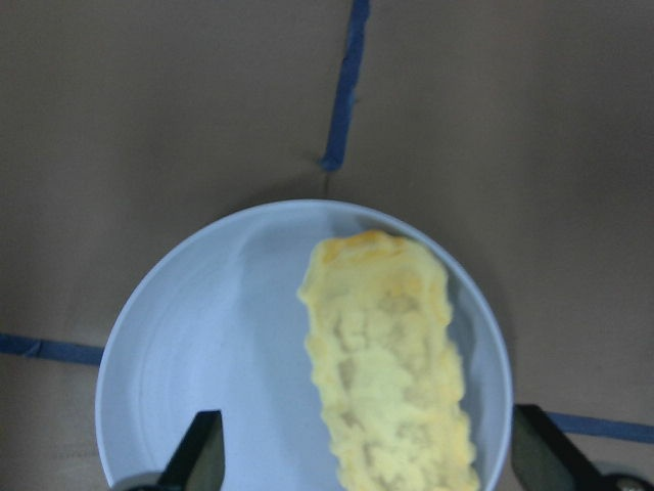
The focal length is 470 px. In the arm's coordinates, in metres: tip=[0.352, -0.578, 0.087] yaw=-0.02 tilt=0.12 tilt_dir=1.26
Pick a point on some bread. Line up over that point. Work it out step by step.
Bread: at (386, 375)
Where the gripper would land: (354, 383)
Gap right in the picture ≈ 0.014 m
Gap up in the picture ≈ 0.002 m
Picture right, in the arm's axes = (cos(yaw), sin(yaw)) = (cos(-0.02), sin(-0.02)) = (1.000, -0.020)
Picture up, in the arm's axes = (-sin(yaw), cos(yaw)) = (0.020, 1.000)
Move = gap right · picture right + gap up · picture up = 0.014 · (1.000, -0.020) + 0.002 · (0.020, 1.000) = (0.014, 0.002) m
Target = tip + move = (0.352, -0.578) + (0.014, 0.002) = (0.366, -0.576) m
Length of the move = √(0.014² + 0.002²) = 0.014 m
Already lined up (within 0.02 m)? 0.014 < 0.02, so yes
